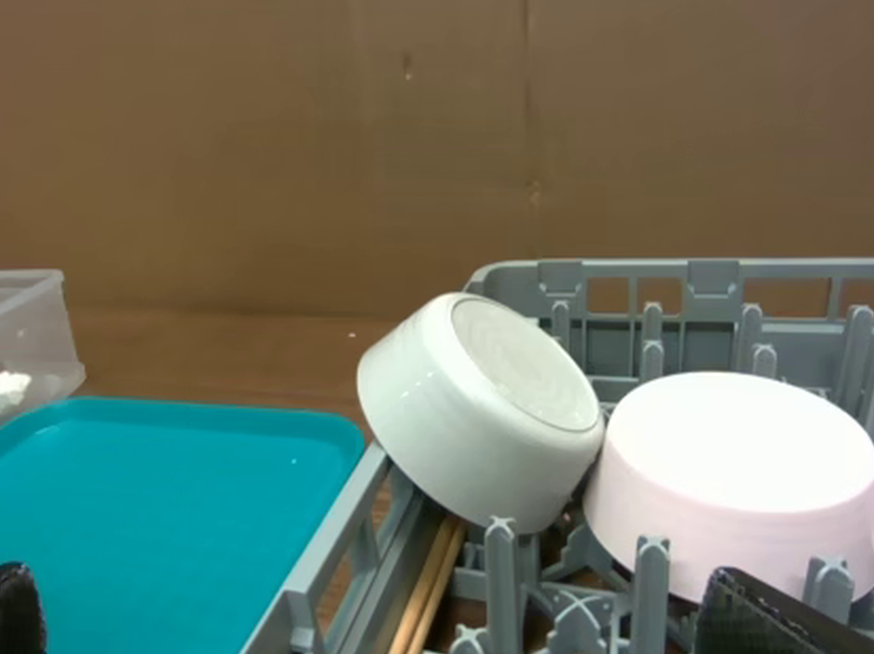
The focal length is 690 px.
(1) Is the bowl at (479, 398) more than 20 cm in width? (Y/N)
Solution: N
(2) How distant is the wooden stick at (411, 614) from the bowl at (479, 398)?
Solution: 9.9 cm
